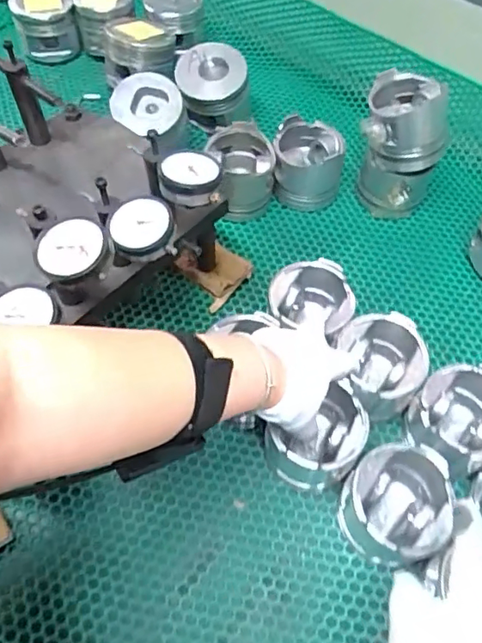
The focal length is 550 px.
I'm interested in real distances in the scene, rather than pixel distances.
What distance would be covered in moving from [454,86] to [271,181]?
33.0 centimetres

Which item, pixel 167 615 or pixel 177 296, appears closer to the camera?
pixel 167 615

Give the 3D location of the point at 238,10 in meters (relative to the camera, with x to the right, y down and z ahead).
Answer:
(-0.004, -0.540, 0.933)

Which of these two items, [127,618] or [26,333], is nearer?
[26,333]

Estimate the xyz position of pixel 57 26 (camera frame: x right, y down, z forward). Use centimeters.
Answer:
(-30.6, -49.3, 91.1)

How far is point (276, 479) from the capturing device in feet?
1.84

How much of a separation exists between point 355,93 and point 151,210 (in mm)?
556

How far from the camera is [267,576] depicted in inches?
20.22

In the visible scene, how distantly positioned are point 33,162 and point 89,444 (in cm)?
42.8

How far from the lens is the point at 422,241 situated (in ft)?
2.43

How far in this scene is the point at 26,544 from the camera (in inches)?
20.96

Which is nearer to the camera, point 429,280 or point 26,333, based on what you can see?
point 26,333

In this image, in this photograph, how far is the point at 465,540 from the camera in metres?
0.36

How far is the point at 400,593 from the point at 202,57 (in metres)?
0.75

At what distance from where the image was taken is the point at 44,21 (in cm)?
90.1

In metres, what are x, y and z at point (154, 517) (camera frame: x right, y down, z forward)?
(-0.084, 0.190, 0.544)

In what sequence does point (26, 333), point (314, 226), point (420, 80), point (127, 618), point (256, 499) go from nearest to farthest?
point (26, 333) < point (127, 618) < point (256, 499) < point (420, 80) < point (314, 226)

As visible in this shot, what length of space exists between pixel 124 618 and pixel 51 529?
11.0 cm

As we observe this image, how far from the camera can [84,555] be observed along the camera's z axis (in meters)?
0.52

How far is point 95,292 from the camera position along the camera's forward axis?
20.95 inches

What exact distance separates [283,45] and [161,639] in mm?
875

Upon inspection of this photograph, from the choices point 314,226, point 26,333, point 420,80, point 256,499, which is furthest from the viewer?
point 314,226

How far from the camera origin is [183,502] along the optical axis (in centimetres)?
55.2
